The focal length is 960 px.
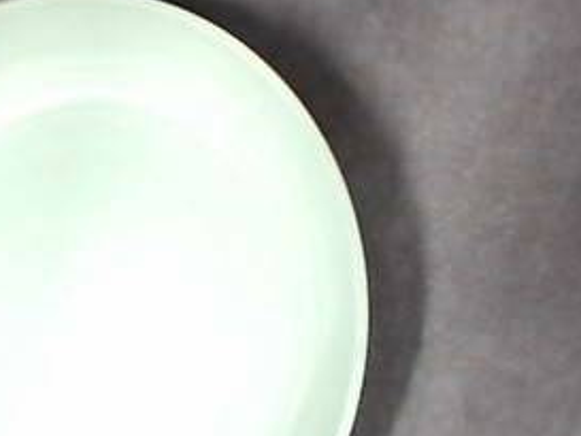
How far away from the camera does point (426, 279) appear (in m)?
0.273

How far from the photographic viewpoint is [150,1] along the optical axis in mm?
284

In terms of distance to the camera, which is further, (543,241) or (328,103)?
(328,103)

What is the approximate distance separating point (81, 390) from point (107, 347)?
16 millimetres

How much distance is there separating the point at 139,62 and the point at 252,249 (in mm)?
67

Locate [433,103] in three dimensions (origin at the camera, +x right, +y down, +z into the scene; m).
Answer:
(0.040, -0.032, 0.281)

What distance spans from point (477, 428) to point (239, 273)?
0.265ft

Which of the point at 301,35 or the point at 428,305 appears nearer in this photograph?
the point at 428,305

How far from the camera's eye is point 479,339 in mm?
266

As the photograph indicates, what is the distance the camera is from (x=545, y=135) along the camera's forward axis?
27.1 cm

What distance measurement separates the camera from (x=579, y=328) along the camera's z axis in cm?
26.0

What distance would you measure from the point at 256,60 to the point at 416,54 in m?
0.047

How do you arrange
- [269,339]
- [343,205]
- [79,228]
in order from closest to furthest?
[343,205] < [269,339] < [79,228]

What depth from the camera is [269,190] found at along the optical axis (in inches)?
11.12

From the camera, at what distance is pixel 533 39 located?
0.908 feet

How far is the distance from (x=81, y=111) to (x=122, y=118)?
1.5 centimetres

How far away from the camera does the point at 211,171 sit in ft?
0.958

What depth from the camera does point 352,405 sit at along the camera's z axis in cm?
25.0

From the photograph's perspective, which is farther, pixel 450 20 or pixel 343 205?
pixel 450 20

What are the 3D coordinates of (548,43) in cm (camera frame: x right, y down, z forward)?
(6.9, -4.7, 27.5)

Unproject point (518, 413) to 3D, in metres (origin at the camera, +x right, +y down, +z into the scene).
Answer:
(0.061, 0.053, 0.260)

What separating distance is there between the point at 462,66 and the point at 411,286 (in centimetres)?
6.3

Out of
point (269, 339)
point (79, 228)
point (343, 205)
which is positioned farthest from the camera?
point (79, 228)
